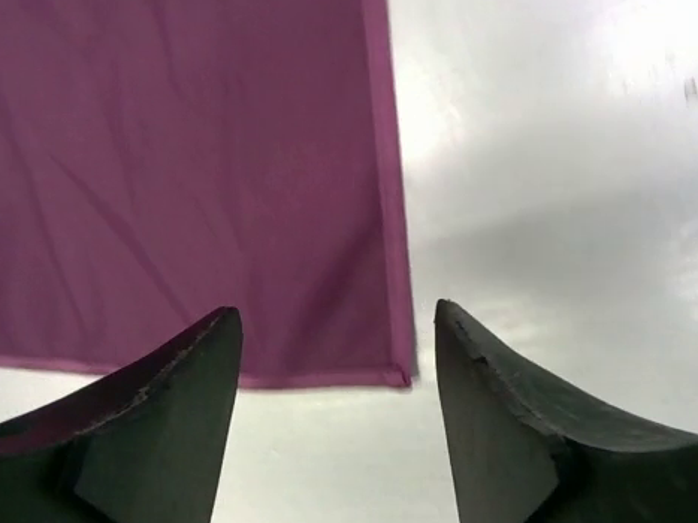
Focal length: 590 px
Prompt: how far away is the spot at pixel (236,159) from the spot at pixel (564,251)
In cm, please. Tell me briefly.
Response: 12.6 cm

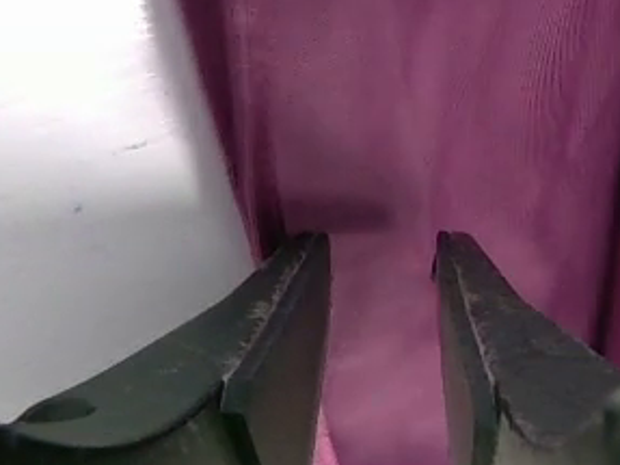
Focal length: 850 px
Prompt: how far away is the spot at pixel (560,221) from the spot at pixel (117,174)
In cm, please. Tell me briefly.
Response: 11.6 cm

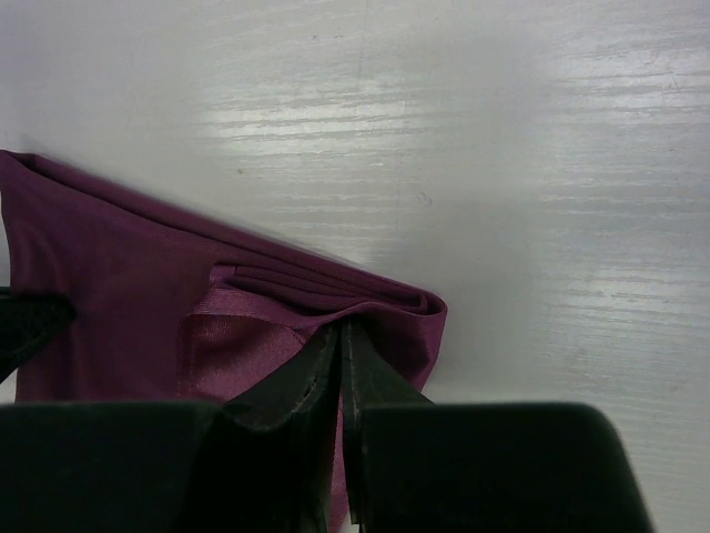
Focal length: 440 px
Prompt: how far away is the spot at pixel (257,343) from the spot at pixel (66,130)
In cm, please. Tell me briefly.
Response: 10.6 cm

